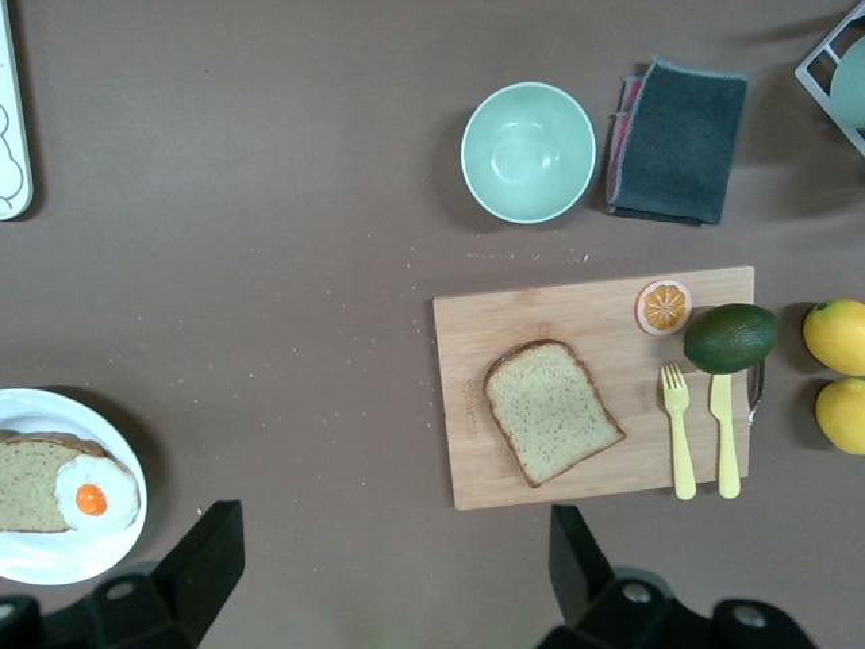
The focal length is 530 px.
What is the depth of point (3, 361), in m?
0.541
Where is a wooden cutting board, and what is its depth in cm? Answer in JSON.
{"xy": [589, 317], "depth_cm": 53.4}
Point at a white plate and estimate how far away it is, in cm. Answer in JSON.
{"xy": [68, 557], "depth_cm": 56.4}
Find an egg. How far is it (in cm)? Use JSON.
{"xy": [95, 492], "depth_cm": 53.4}
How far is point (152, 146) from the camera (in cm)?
49.9
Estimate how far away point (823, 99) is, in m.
0.498
